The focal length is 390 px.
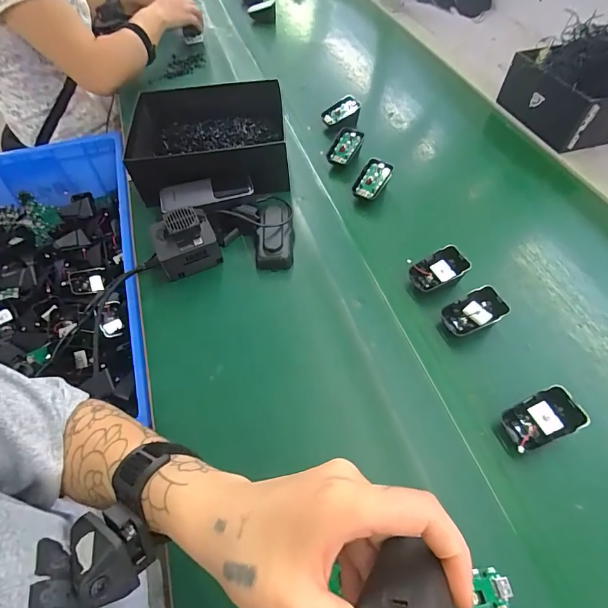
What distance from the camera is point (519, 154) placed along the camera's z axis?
0.709 m

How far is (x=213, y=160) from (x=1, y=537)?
1.557 feet

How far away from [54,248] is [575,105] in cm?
93.7

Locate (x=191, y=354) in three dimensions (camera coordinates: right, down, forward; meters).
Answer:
(-0.140, 0.062, 0.480)

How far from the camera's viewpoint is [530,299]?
1.631 ft

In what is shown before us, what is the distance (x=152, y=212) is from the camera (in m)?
0.603

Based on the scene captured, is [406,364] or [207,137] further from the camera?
[207,137]

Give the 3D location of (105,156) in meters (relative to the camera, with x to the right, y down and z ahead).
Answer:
(-0.415, -0.308, 0.807)

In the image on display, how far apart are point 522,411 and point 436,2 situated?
47.82 inches

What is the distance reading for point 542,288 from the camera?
1.654ft

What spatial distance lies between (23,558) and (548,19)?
184.8cm

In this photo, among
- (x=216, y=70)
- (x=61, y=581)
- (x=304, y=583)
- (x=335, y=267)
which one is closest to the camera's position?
(x=304, y=583)

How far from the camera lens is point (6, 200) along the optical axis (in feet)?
2.628

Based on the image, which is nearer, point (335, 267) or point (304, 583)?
point (304, 583)

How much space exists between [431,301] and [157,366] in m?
0.354

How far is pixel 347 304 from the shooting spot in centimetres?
48.5

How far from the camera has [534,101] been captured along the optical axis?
688 millimetres

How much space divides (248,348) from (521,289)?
14.31 inches

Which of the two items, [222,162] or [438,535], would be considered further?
[222,162]

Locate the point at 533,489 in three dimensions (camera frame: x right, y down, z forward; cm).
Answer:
(22.2, 18.0, 37.3)

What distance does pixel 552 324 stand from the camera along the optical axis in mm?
475

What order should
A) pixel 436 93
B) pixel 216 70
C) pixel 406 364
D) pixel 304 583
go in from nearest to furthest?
pixel 304 583, pixel 406 364, pixel 216 70, pixel 436 93

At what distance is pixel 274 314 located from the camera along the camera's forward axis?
49.3 cm
